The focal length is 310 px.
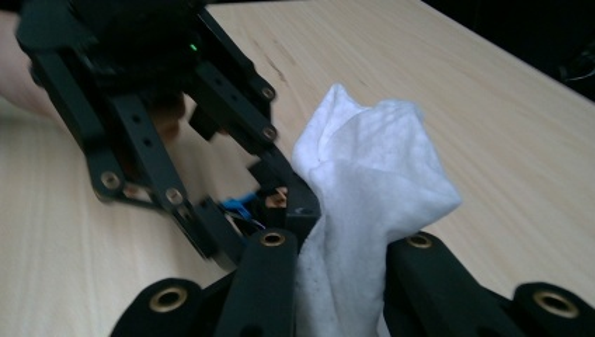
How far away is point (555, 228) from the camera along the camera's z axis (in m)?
0.22

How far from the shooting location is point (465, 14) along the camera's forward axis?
1.24 metres

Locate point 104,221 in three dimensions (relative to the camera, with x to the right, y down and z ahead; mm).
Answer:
(-117, 31, 184)

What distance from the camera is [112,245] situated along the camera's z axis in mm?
175

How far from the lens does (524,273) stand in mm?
193

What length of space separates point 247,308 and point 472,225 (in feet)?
0.69

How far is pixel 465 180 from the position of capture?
0.797 ft

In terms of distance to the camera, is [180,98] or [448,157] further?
[448,157]

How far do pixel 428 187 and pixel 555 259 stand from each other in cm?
20.3

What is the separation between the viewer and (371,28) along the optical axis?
16.49 inches

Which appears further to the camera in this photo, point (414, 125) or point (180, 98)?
point (180, 98)

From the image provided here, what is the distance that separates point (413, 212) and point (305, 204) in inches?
1.09

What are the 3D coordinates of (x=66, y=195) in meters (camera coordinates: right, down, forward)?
(-0.146, 0.017, 0.193)

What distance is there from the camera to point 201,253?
0.422 feet

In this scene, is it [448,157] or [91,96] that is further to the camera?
[448,157]

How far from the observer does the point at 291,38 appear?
37.2 cm

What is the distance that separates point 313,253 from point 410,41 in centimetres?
41.3
